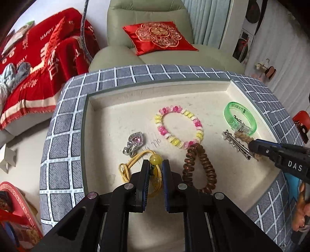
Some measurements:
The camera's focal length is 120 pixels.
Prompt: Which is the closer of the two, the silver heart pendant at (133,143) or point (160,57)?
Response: The silver heart pendant at (133,143) is nearer the lens.

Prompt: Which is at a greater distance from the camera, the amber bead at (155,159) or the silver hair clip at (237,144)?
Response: Probably the silver hair clip.

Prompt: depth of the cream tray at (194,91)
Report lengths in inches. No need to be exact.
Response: Somewhere near 8 inches.

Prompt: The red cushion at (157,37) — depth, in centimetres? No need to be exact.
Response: Somewhere near 57 centimetres.

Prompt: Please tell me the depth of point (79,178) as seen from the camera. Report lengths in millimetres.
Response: I'd say 117 millimetres.

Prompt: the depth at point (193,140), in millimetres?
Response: That's 150 millimetres.

